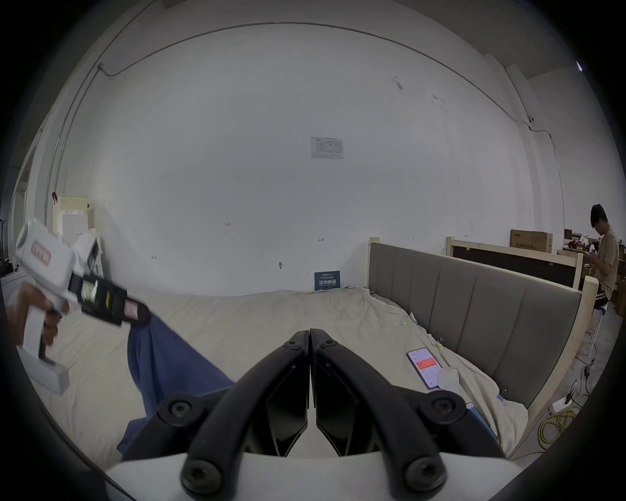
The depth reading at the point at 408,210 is 1276 millimetres.
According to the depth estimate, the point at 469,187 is 1349 millimetres from the camera.
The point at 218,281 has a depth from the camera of 1142 millimetres.
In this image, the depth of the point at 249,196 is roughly 1109 millimetres.
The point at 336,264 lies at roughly 1245 millimetres from the camera.
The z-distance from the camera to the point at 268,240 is 1161 millimetres.
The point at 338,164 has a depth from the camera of 1164 millimetres.
